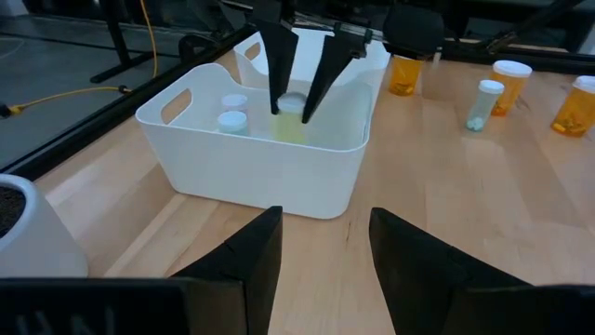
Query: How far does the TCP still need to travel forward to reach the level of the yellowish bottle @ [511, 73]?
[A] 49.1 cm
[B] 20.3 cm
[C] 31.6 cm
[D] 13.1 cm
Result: [C] 31.6 cm
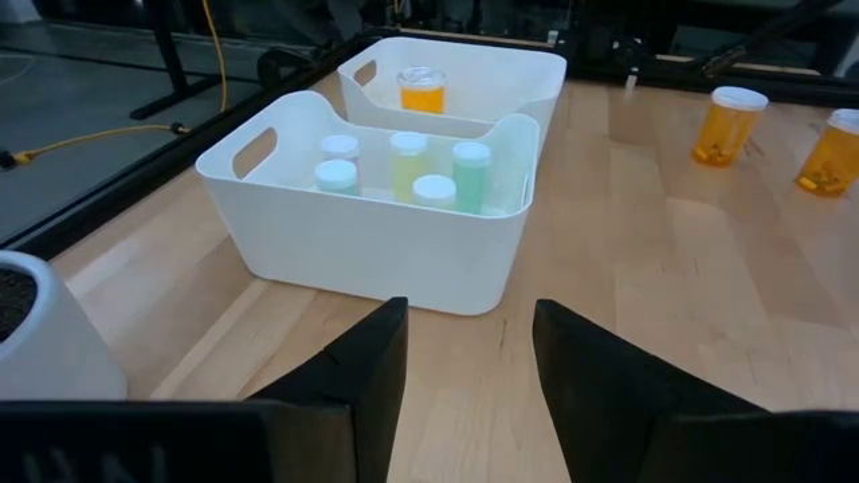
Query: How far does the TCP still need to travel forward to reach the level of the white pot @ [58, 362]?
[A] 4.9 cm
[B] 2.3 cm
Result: [A] 4.9 cm
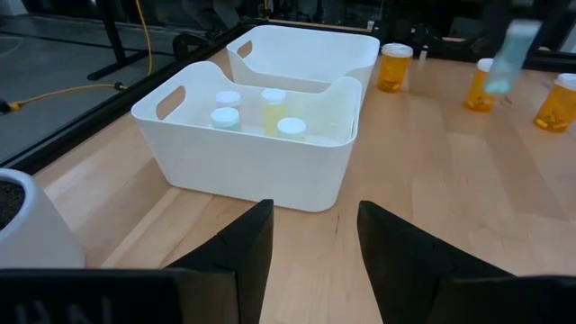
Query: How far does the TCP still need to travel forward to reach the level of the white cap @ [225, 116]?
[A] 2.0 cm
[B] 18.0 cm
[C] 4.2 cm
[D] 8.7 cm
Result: [B] 18.0 cm
